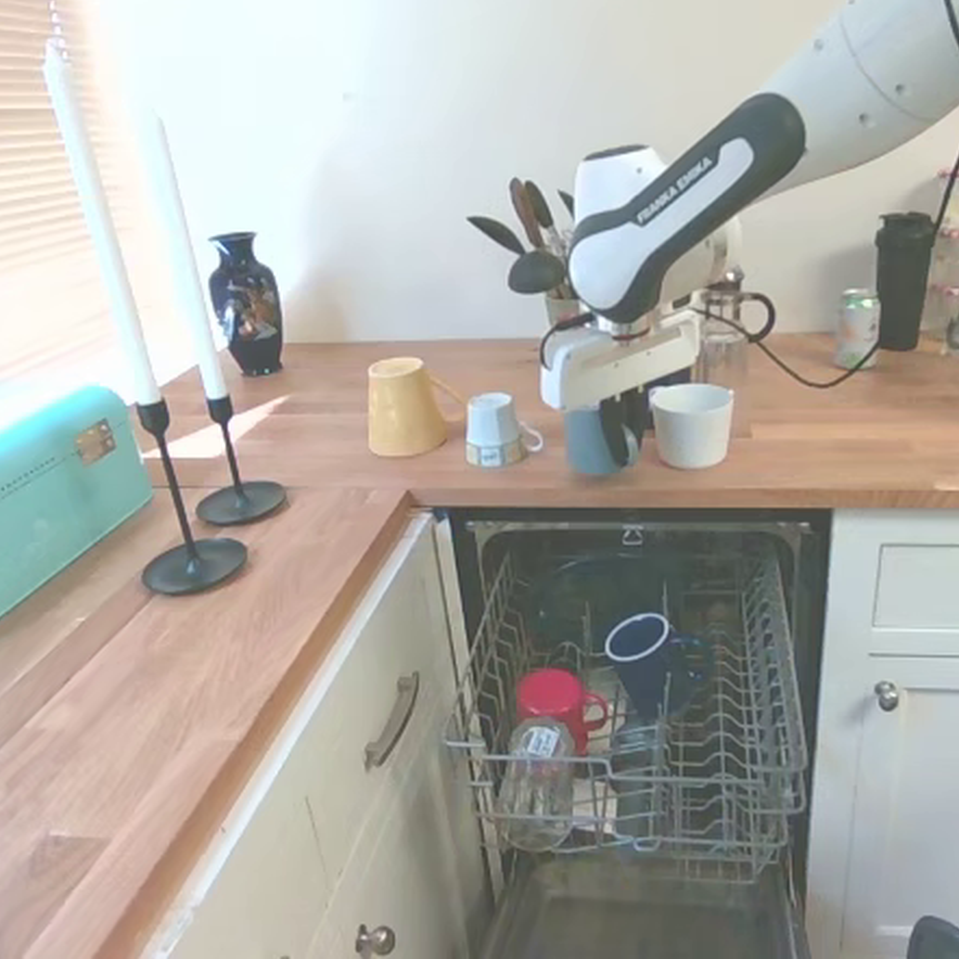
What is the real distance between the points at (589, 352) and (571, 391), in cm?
4.4
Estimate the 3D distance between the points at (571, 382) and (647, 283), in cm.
19.7
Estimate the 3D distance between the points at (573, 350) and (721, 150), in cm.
29.2
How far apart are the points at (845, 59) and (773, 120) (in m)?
0.059
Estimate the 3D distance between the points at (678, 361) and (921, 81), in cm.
44.8
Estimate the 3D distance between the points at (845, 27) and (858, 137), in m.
0.073
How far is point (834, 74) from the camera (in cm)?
59.7
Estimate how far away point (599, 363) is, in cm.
91.6
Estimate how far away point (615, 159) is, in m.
0.816
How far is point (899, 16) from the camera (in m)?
0.552
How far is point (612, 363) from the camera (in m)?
0.923
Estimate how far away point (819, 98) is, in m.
0.605
